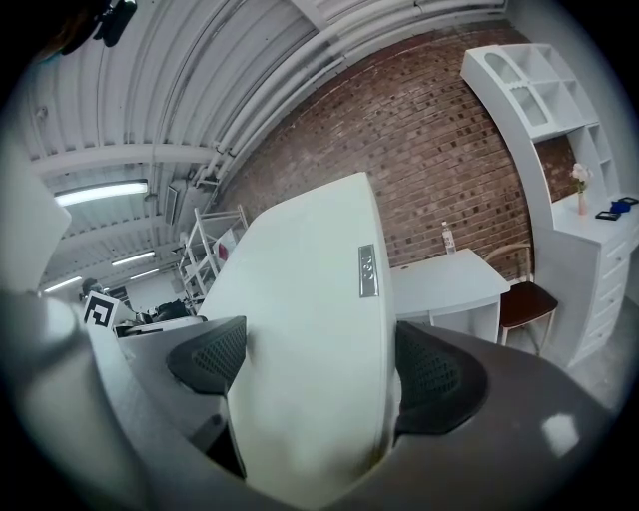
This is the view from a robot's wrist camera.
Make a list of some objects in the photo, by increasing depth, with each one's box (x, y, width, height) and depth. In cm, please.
1. clear plastic bottle: [442, 222, 14, 33], 82.6 cm
2. white metal shelf rack: [178, 206, 70, 93], 209.1 cm

